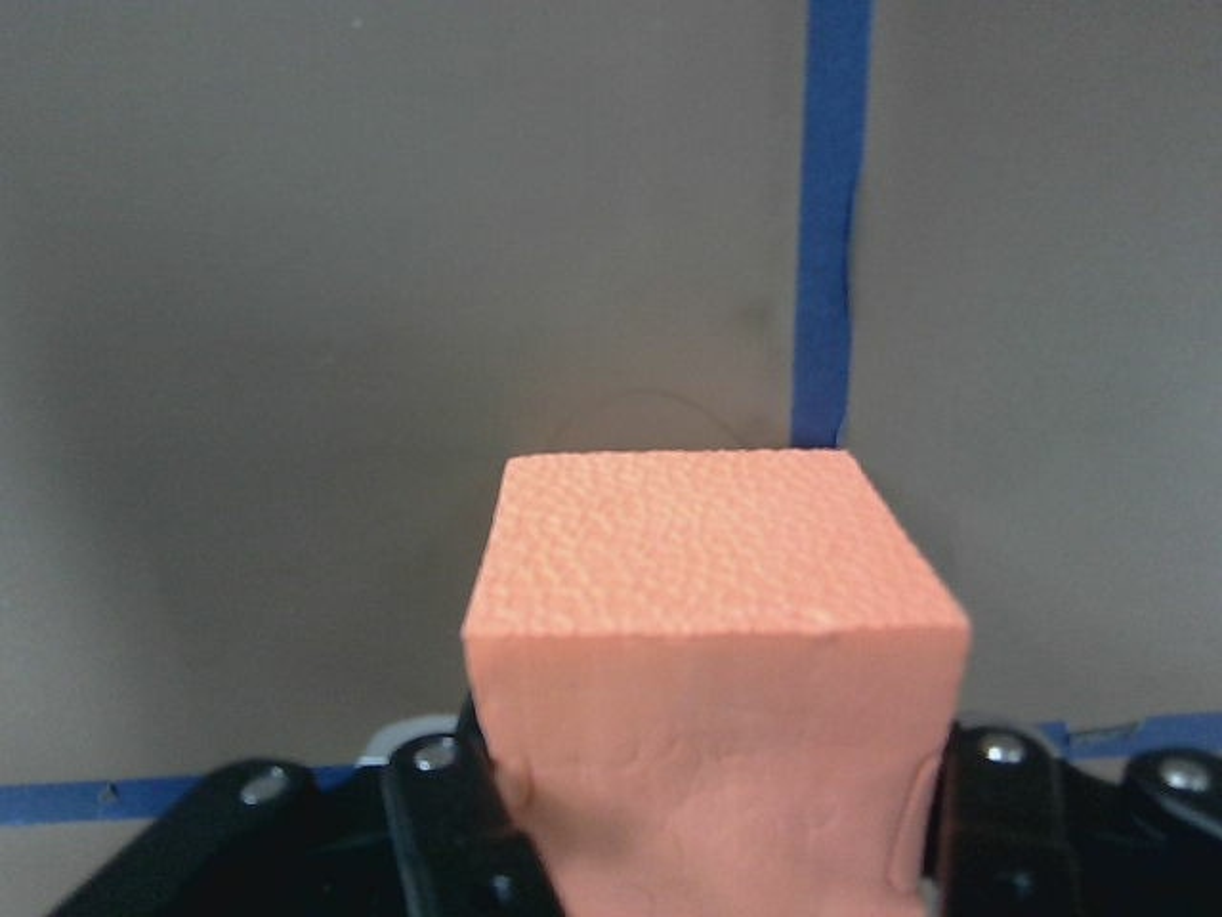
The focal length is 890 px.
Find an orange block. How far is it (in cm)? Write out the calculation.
Pixel: (715, 644)
Opposite edges: (472, 683), (957, 683)
Size in pixels = 957 - 472 = 485 px
Real size ~ 5.8 cm
Distance from the camera = focal length * real size / size in pixels = 890 * 5.8 / 485 = 10.6 cm
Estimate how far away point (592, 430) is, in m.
0.16
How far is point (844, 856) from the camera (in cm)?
11.6
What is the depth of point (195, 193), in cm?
14.7
